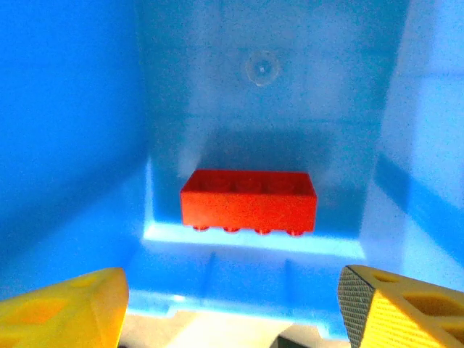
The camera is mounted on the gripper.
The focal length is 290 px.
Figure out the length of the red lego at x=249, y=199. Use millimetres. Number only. 64
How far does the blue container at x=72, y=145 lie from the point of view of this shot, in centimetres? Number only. 10
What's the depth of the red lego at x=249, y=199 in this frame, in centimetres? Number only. 13
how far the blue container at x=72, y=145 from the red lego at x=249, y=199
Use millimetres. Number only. 76
